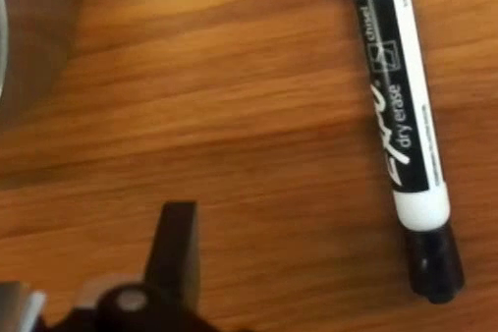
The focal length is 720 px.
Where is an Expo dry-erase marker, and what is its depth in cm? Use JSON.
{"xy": [398, 105], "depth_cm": 22.2}
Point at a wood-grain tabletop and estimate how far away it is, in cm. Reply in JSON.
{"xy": [232, 32], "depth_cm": 23.8}
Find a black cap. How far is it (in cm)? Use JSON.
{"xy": [434, 266], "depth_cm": 23.8}
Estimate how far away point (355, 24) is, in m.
0.234
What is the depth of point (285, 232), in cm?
25.6
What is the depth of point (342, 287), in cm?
25.9
